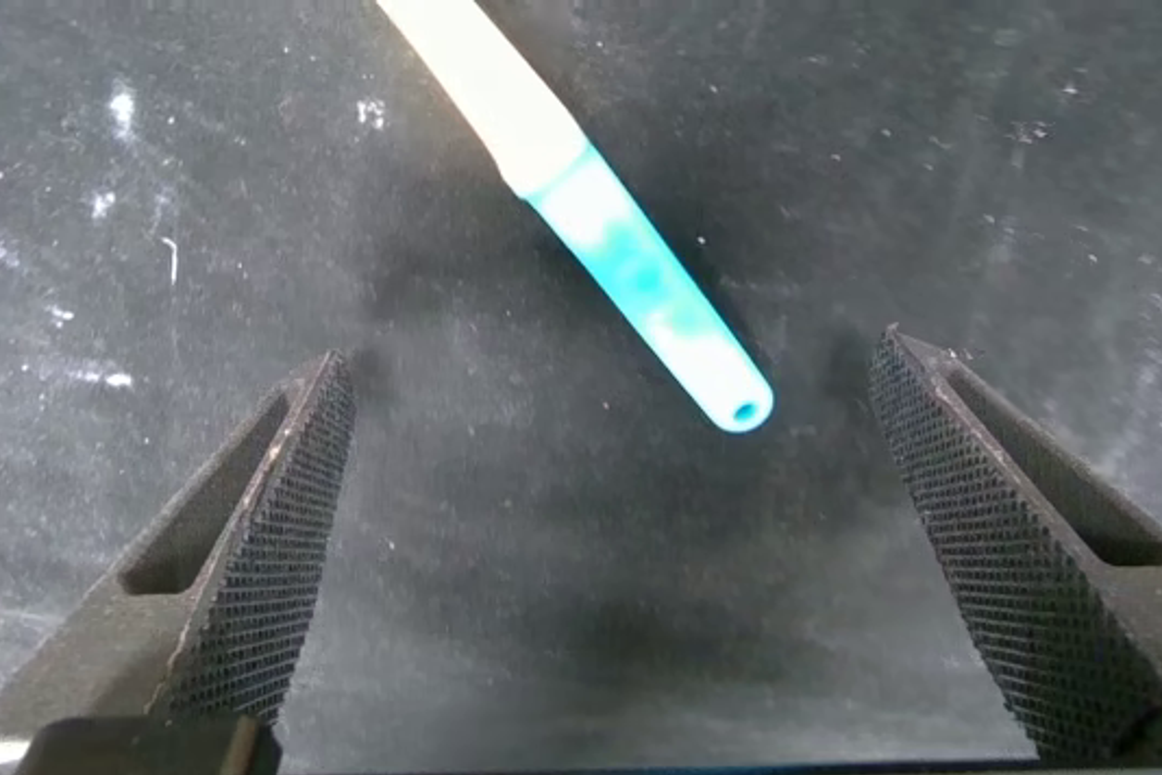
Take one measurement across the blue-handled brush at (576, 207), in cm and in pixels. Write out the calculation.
Physical size: about 1.4 cm
Edges: (553, 225), (617, 177)
Size in pixels = sqrt((617 - 553)^2 + (225 - 177)^2) = 80 px
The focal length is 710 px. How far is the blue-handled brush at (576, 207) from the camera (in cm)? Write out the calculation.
Depth = focal length * physical size / size in pixels = 710 * 1.4 / 80 = 12.4 cm
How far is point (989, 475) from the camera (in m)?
0.089
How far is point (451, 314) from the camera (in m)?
0.137
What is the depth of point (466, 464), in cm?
15.2
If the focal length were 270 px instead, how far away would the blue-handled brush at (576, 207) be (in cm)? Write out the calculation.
Depth = focal length * physical size / size in pixels = 270 * 1.4 / 80 = 4.7 cm
